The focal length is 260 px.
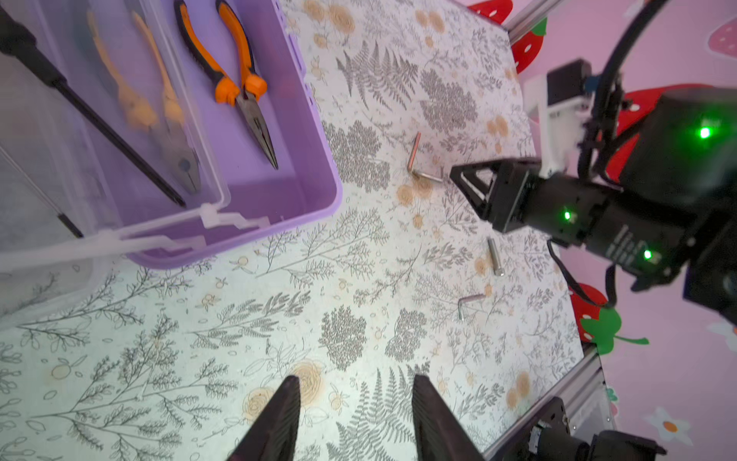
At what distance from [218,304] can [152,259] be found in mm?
88

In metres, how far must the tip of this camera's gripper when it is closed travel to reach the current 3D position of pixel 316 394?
0.198

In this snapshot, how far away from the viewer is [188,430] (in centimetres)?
20.8

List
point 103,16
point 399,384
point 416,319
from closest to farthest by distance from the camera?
point 103,16
point 399,384
point 416,319

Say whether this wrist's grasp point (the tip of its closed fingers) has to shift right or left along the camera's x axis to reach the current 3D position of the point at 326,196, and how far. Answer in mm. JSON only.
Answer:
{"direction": "left", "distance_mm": 29}

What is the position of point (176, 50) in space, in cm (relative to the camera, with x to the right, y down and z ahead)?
(-16.9, -16.8, 24.1)

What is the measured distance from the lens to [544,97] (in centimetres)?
23.9

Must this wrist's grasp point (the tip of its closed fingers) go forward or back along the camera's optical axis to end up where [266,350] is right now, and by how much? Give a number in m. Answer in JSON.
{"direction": "forward", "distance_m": 0.152}

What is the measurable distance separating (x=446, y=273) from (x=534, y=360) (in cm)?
25.5

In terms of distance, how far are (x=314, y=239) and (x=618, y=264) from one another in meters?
0.281

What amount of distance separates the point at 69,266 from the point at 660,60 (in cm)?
85.9

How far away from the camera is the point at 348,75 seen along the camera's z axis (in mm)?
344

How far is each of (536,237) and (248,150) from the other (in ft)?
1.826

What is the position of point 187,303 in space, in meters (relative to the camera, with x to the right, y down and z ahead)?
(-0.146, 0.049, 0.220)

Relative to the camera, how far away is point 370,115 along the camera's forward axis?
13.92 inches

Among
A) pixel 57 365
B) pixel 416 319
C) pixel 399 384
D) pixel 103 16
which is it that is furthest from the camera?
pixel 416 319

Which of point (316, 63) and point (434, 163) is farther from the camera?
point (434, 163)

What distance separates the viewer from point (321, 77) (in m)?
0.322

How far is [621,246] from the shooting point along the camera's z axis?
0.211 metres

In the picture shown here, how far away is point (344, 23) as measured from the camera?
354 mm

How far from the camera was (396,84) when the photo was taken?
0.388 m

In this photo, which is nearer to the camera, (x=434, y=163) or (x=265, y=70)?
(x=265, y=70)

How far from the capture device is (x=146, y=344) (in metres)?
0.203

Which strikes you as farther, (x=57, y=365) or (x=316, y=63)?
(x=316, y=63)

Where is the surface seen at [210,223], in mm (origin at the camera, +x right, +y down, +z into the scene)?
(-88, -10, 154)

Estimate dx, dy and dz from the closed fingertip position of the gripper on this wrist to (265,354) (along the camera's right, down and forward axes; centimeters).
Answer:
(-8.7, 4.9, 15.1)

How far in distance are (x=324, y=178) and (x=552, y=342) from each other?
0.543 m
